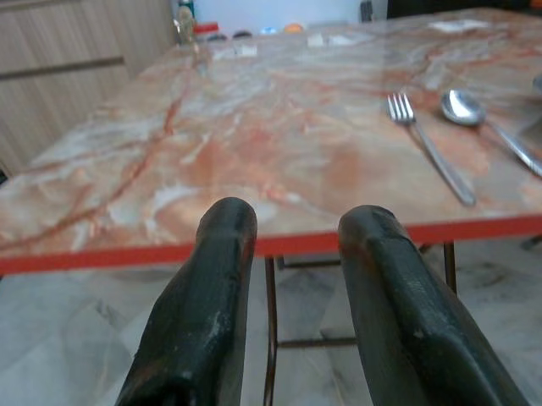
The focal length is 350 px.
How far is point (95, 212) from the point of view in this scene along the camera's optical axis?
0.29 metres

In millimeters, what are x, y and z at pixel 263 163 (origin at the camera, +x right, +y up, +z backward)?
(-9, 36, -327)

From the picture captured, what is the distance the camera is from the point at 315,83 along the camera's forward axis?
52.5cm

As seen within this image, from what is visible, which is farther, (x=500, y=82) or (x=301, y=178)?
(x=500, y=82)

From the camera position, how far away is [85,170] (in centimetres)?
35.9

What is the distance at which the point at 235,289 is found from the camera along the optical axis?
0.06 m

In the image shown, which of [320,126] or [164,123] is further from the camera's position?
[164,123]

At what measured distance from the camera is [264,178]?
305 millimetres

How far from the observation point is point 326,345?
86.5cm

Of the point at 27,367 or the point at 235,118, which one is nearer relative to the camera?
the point at 235,118

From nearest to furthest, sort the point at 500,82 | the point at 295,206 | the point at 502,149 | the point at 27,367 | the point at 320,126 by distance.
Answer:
the point at 295,206 → the point at 502,149 → the point at 320,126 → the point at 500,82 → the point at 27,367

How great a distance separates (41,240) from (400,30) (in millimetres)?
841

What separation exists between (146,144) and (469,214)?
0.34 m

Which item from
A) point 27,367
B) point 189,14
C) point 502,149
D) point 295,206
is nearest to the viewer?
point 295,206

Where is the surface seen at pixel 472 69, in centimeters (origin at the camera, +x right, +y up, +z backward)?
(29.0, 19.2, -49.8)

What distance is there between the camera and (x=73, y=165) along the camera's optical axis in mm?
375

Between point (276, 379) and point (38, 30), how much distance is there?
1.12 metres

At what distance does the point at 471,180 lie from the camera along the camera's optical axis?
0.27 m

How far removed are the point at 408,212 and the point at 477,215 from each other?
4.5cm

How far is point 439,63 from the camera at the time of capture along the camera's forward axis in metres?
0.54

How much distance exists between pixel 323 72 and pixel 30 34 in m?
0.85

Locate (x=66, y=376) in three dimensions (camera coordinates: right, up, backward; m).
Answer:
(-0.574, -0.486, -0.946)

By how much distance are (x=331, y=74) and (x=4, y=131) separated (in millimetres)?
1087
